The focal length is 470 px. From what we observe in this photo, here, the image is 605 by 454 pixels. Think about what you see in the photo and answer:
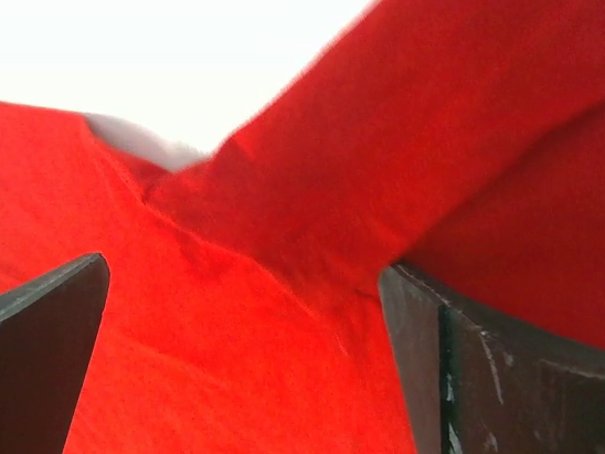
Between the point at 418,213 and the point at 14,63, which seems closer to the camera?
the point at 418,213

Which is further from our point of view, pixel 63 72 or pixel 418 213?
pixel 63 72

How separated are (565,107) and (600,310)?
5.5 centimetres

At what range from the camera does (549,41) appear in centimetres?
11.1

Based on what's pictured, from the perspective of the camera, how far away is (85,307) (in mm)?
126

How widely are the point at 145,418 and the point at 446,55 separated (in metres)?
0.250

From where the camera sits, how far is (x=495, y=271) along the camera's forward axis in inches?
5.46

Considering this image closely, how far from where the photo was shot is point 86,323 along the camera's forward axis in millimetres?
127

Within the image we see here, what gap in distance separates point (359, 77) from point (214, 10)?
0.190 ft

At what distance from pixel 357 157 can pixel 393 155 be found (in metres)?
0.011

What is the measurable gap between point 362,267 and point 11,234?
236mm

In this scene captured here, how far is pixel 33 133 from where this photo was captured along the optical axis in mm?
231

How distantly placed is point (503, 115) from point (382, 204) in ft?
0.140

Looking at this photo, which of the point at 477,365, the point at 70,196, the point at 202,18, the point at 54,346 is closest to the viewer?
the point at 477,365

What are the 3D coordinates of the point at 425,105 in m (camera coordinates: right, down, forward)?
(0.033, -0.033, 0.130)

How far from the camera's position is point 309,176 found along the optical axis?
0.506 ft

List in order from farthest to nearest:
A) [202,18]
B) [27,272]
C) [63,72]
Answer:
[27,272]
[63,72]
[202,18]

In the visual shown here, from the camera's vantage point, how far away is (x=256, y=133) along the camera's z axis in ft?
0.514

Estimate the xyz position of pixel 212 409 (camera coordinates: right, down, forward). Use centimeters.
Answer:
(-4.5, 9.0, 23.5)

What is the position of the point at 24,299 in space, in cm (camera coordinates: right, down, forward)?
(-6.0, 1.6, 9.8)

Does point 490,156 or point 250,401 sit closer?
point 490,156

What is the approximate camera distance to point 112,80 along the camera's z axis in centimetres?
18.9

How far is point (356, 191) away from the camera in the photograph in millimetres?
150
